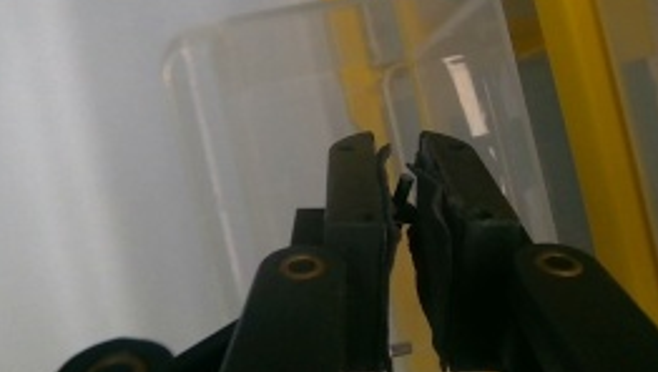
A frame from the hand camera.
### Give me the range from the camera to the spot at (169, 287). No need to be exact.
About 31 centimeters.

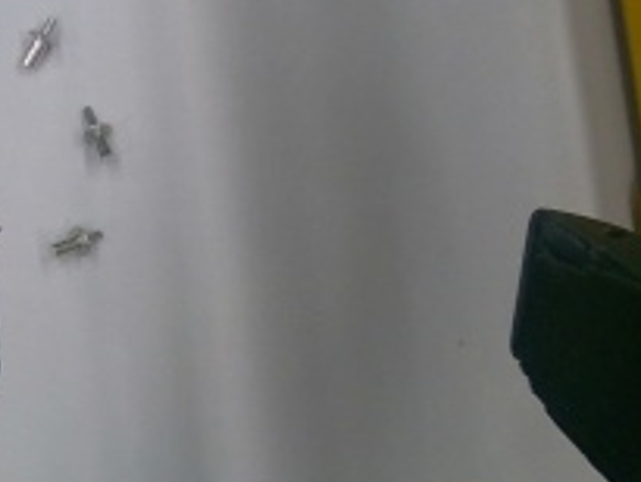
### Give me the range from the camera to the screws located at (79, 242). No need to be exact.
About 20 centimeters.

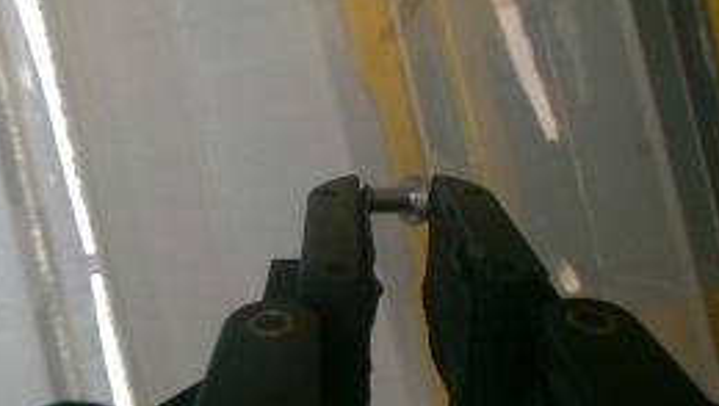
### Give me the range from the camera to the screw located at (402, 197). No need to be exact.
About 14 centimeters.

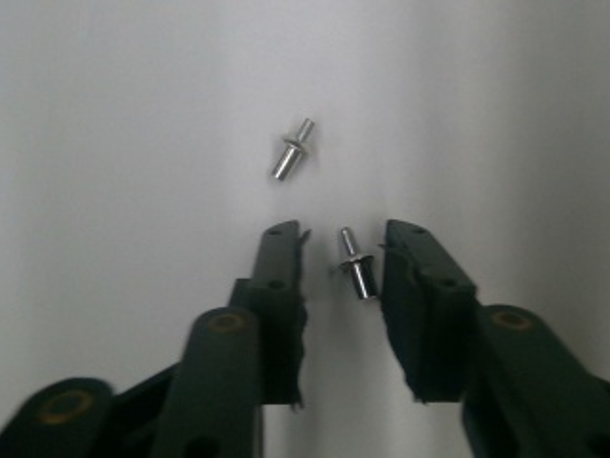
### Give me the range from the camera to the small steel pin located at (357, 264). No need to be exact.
About 11 centimeters.

